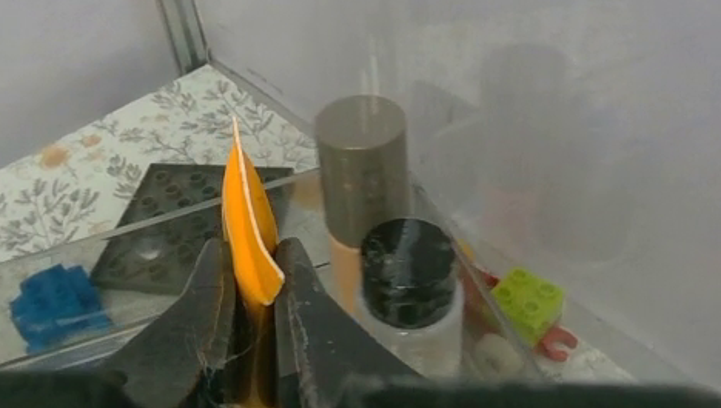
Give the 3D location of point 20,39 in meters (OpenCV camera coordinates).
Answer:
(-0.326, -0.158, 0.592)

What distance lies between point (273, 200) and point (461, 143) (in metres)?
0.154

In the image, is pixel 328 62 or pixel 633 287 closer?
pixel 633 287

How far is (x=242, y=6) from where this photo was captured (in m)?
0.590

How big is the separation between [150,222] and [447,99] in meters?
0.245

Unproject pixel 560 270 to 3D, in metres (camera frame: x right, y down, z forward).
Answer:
(0.121, 0.041, 0.440)

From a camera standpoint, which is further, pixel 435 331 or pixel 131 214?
pixel 131 214

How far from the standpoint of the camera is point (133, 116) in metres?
0.630

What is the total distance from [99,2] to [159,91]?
0.107 metres

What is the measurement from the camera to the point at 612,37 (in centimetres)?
32.4

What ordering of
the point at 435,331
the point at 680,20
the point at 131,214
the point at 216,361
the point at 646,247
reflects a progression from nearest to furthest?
the point at 216,361 → the point at 435,331 → the point at 680,20 → the point at 646,247 → the point at 131,214

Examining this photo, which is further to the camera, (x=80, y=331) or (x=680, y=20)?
(x=80, y=331)

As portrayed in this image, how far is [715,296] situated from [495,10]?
18.1 cm

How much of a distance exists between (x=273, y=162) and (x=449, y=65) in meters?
0.200

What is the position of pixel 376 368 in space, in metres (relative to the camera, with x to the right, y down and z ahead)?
(0.002, 0.020, 0.082)

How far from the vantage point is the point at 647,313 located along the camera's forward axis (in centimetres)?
40.1

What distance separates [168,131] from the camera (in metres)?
0.608

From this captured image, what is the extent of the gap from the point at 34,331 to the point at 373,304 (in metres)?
0.293

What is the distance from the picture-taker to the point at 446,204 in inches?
19.68

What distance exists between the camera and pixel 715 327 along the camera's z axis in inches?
14.56

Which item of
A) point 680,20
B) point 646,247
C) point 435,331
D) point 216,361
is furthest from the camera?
point 646,247

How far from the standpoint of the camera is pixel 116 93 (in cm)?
69.1

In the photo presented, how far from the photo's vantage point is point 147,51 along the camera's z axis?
27.31 inches
